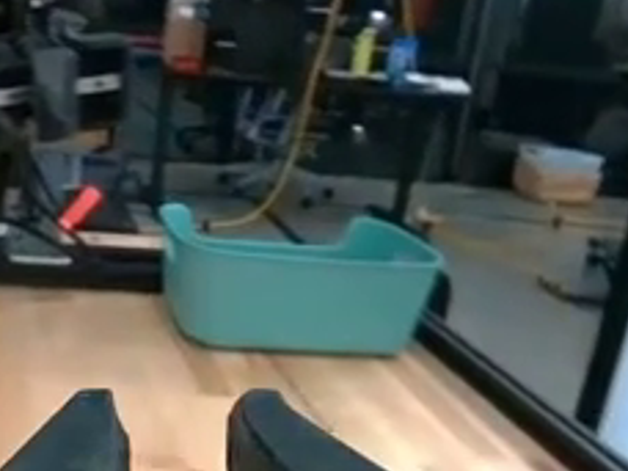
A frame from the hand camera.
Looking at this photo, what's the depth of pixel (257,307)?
Approx. 0.66m.
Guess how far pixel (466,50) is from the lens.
Approx. 4.99m.
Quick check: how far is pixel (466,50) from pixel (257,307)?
Approx. 4.52m.
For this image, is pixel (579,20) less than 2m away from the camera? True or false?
False.
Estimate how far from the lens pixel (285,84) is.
Approx. 3.60m.
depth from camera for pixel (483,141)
Approx. 5.22m.
